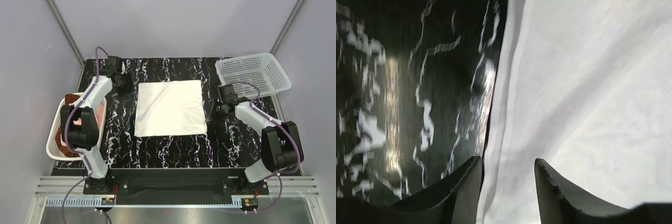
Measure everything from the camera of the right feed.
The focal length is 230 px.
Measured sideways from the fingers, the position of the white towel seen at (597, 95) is 10 centimetres to the right.
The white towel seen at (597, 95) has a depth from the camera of 27 centimetres.
